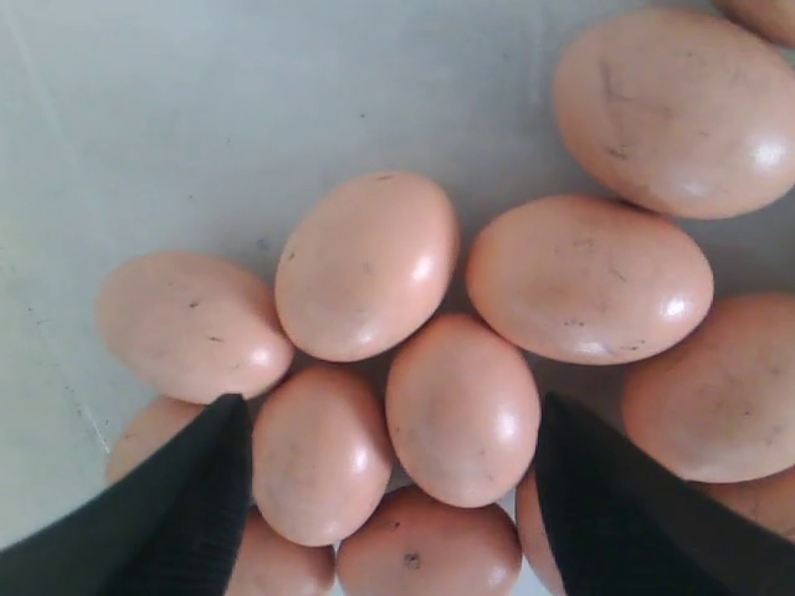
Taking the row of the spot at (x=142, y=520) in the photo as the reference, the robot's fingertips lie above it.
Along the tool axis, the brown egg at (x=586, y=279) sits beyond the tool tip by 2.6 centimetres.
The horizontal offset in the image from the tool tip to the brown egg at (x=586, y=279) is 4.4 centimetres to the right.
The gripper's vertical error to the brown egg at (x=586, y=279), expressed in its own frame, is 2.2 centimetres up.
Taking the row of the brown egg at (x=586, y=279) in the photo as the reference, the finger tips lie below it.
